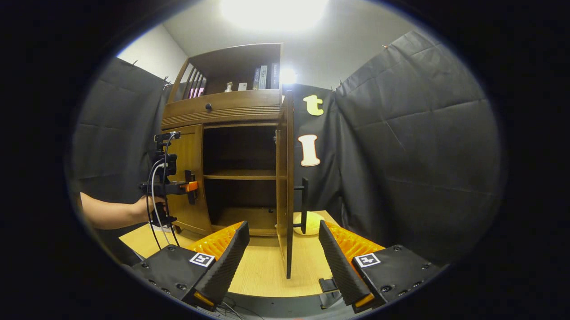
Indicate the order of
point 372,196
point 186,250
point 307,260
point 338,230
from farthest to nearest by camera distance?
point 372,196 → point 307,260 → point 338,230 → point 186,250

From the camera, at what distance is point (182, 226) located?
0.501 meters

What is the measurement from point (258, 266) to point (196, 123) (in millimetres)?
714

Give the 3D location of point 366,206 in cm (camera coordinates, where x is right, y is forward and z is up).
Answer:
(55.5, 83.3, -35.8)

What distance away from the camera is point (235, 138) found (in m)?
0.854

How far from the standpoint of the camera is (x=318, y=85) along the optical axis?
1508 mm

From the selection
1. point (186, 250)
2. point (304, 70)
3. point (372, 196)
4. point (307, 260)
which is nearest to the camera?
point (186, 250)

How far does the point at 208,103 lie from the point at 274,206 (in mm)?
794

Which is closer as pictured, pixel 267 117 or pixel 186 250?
pixel 186 250

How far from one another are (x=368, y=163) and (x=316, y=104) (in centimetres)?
94.3

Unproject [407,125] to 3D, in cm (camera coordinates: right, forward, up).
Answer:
(59.9, 50.1, 19.9)

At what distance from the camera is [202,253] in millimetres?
65

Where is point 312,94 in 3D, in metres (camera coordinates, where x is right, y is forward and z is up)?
(0.312, 1.473, 0.850)

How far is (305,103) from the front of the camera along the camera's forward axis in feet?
4.736

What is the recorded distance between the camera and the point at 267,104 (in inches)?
20.39

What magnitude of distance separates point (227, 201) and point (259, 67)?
39.28 inches

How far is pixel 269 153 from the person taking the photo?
87.1 centimetres

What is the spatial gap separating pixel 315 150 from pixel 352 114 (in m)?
0.508

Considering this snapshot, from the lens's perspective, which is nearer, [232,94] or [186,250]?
[186,250]

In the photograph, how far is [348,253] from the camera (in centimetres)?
7.7

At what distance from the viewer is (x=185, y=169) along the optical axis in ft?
1.560

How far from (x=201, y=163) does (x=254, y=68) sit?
774mm

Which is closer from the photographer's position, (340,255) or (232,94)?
(340,255)
